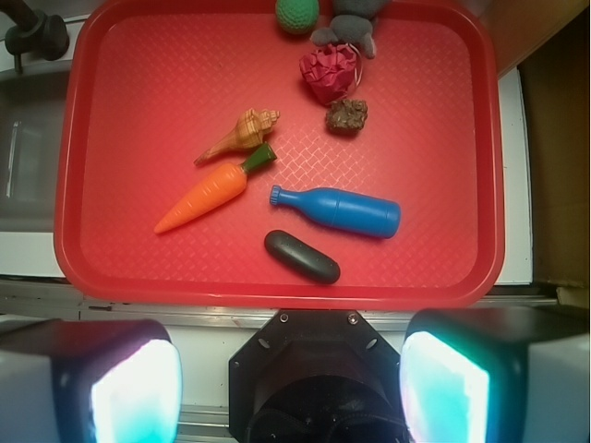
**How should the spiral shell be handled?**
It should be grasped gently around its wider end, as its narrow tip may be fragile.

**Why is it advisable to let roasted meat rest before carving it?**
Resting allows the juices to redistribute, so that less liquid is lost when the meat is carved.

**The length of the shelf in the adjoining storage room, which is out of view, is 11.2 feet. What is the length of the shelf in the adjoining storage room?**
The shelf in the adjoining storage room is 11.2 feet long.

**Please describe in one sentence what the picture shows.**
The picture shows an overhead view of a red tray holding assorted small objects, including a toy carrot, a blue bottle, a spiral shell and a plush toy, with parts of a gripper visible at the bottom.

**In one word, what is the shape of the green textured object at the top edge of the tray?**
Spherical

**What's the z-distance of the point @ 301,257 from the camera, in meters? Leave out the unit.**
0.256

